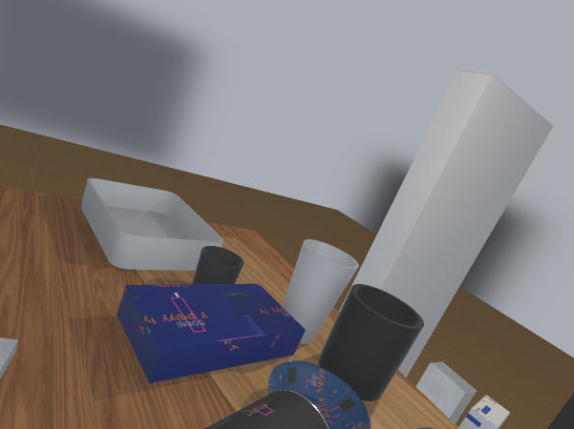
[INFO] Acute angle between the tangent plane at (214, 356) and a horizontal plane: 90°
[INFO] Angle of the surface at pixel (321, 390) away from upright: 42°
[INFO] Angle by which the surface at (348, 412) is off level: 50°
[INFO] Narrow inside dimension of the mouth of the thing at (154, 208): 14.4 centimeters
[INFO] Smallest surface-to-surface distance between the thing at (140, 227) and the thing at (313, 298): 12.3 centimeters
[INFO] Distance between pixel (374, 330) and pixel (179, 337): 18.8 centimeters
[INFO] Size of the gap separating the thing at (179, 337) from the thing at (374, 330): 3.0 centimeters
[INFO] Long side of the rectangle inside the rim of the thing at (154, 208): 19.4 centimeters
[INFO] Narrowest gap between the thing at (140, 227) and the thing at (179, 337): 8.9 centimeters
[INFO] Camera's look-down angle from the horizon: 13°
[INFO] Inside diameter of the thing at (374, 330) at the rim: 7.3 centimeters
